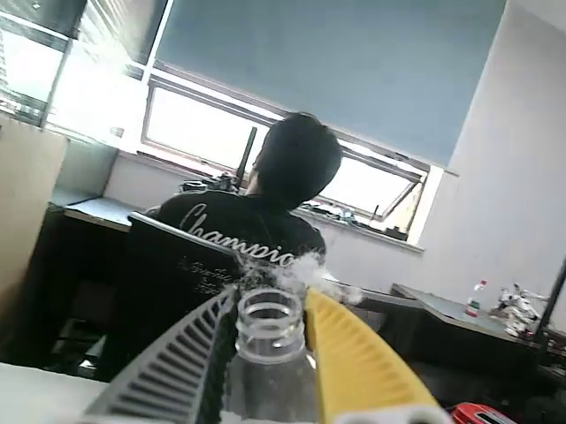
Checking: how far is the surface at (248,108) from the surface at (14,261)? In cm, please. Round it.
My estimate is 147 cm.
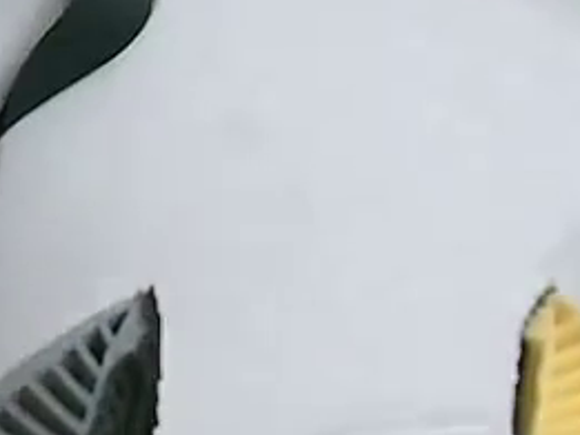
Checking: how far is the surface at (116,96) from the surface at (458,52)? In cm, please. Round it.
My estimate is 15 cm.
